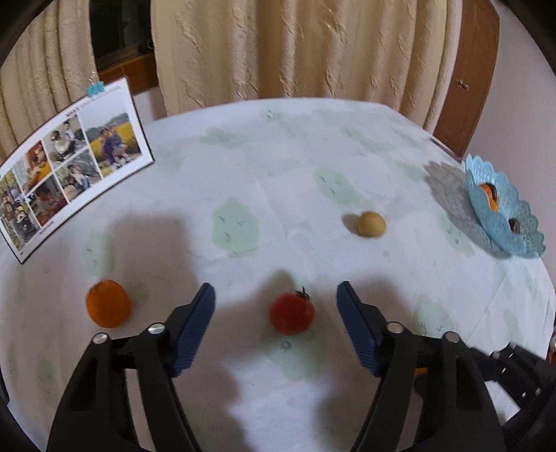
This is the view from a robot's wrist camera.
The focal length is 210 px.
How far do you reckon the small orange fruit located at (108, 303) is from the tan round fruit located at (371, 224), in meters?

0.224 m

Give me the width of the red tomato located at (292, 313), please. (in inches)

1.2 in

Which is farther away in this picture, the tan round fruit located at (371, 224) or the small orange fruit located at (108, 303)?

The tan round fruit

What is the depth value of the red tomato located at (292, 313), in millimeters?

124 mm

